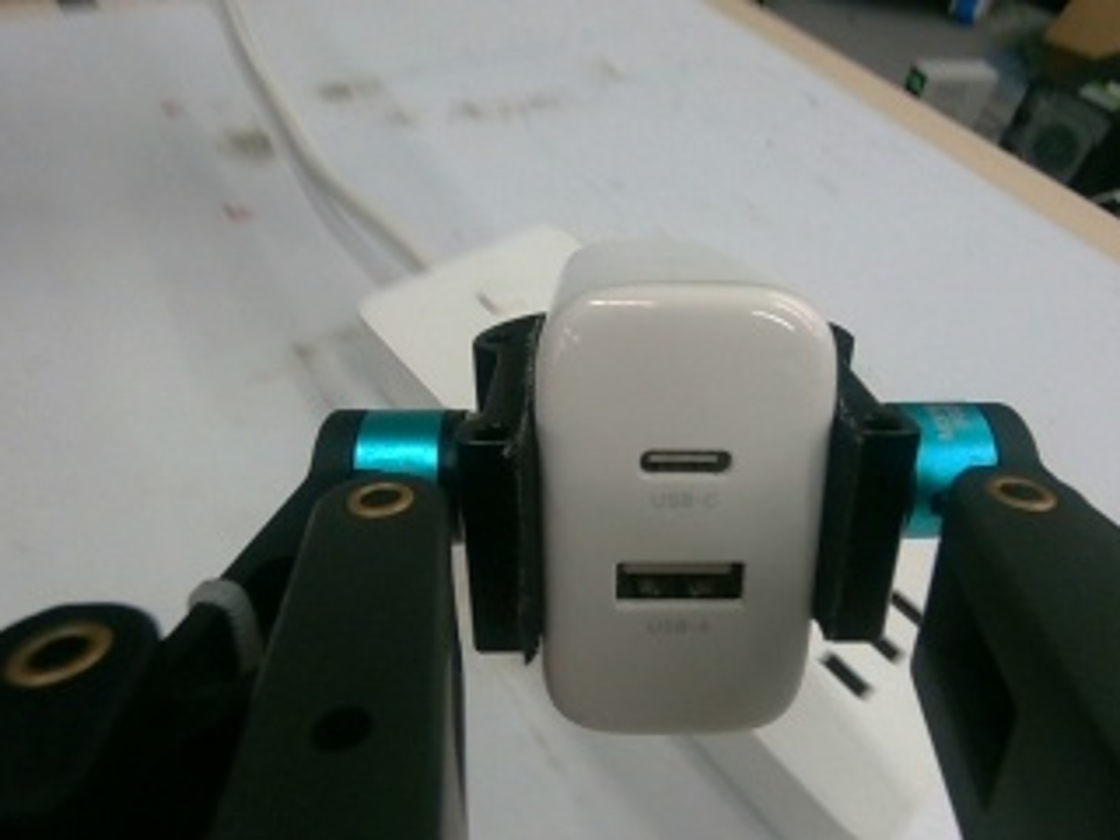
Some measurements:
Prompt: Exceeds 2 cm in width: the white USB charger seen at <680, 509>? Return a boolean.
Response: True

Prompt: Determine the length of the white USB charger seen at <680, 509>. (Unit: centimetres) A rough figure will do.
Response: 6 cm

